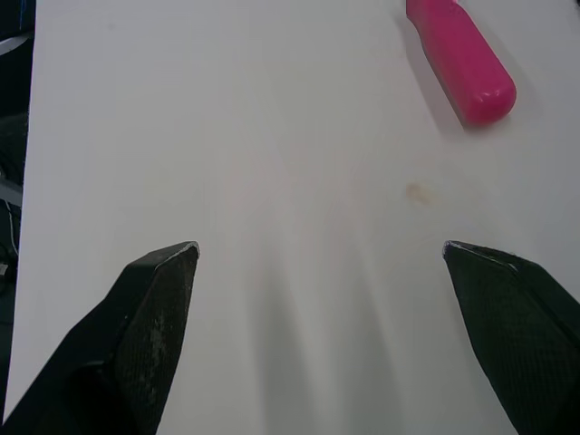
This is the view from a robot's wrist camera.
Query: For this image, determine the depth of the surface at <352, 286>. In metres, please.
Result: About 0.15 metres.
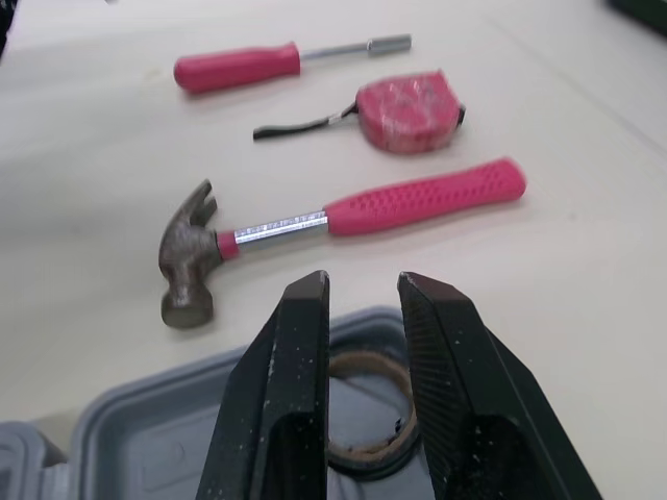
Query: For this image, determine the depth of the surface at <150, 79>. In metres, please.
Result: About 0.30 metres.
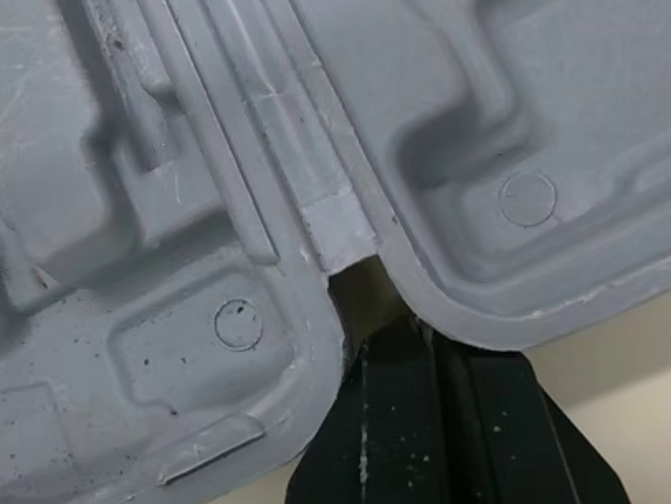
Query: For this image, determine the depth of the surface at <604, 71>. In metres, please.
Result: About 0.09 metres.
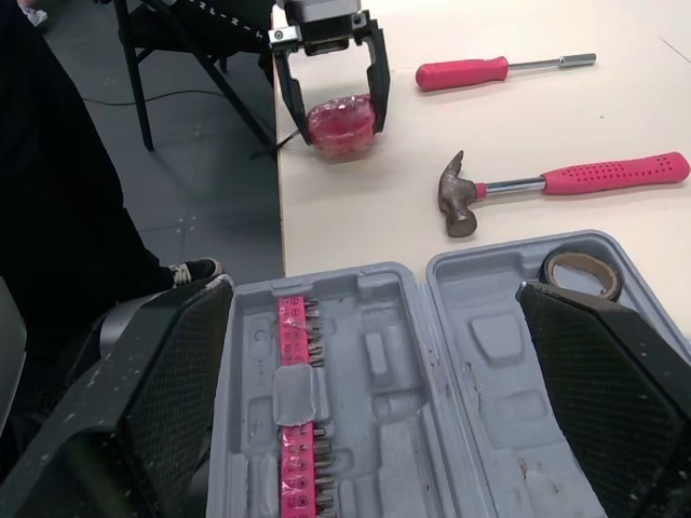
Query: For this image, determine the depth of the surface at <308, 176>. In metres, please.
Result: About 0.35 metres.
